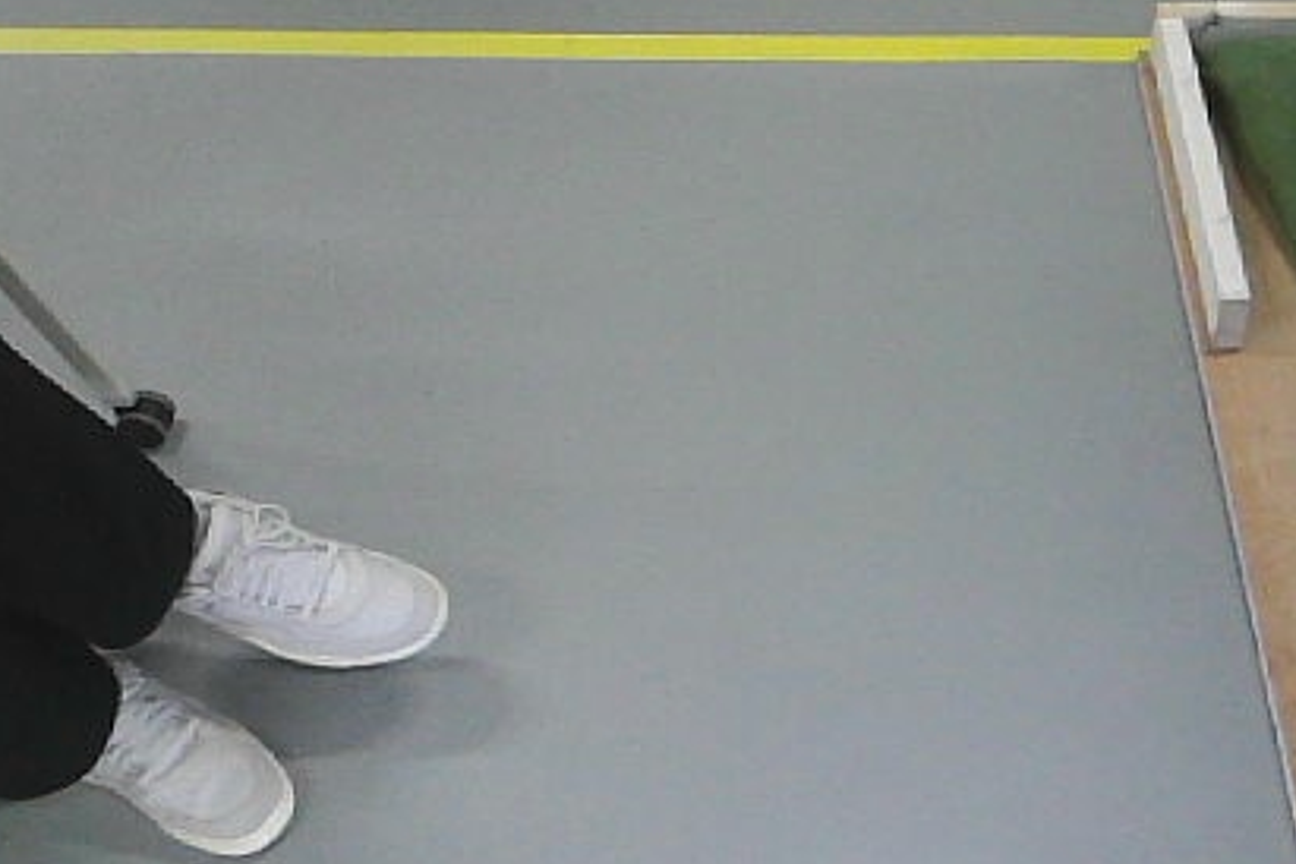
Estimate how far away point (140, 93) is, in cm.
209.7
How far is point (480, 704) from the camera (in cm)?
147.8
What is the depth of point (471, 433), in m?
1.68
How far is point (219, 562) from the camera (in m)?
1.30
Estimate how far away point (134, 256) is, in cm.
188.7
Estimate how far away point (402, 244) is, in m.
1.88
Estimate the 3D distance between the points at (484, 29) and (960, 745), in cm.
123.6
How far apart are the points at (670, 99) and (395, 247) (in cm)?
41.3
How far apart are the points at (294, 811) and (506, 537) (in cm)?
33.5
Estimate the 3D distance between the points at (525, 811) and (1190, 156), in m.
1.06
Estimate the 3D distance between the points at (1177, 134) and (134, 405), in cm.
122.9
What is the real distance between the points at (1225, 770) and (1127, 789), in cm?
9.0
